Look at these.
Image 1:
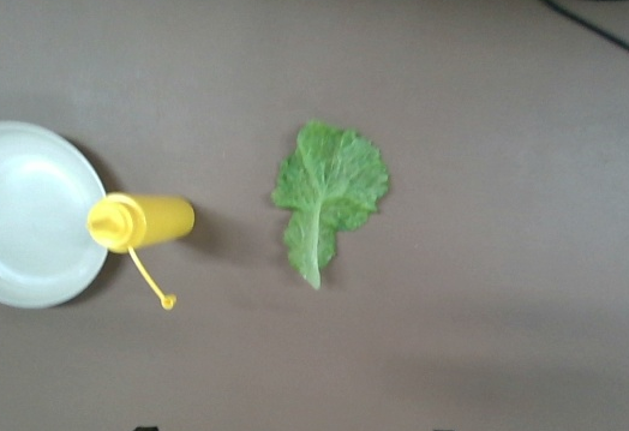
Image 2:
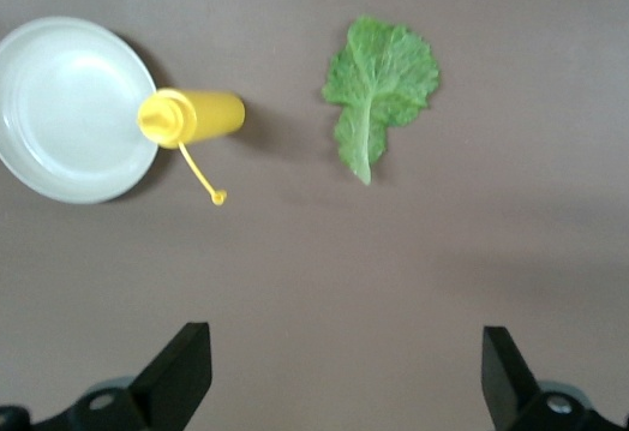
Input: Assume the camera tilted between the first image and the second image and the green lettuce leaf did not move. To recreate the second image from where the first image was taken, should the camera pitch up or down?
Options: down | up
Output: down
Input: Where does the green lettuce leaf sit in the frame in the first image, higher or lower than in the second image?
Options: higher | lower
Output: lower
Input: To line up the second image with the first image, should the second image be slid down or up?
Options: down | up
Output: down
